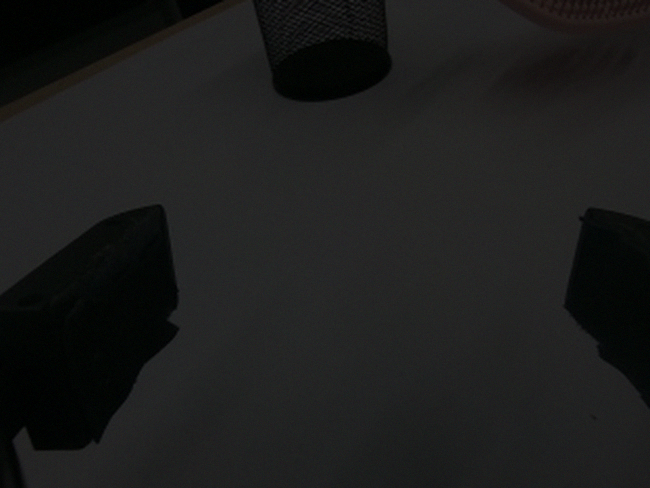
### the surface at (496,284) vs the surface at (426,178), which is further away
The surface at (426,178) is further away.

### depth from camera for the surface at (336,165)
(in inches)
I'd say 9.3 inches.

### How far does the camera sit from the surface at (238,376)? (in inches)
6.1 inches.

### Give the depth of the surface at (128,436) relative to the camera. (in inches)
Estimated at 5.8 inches.

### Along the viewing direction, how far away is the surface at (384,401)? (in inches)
Around 5.5 inches.

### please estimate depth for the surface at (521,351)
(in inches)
The surface at (521,351) sits about 5.6 inches away.

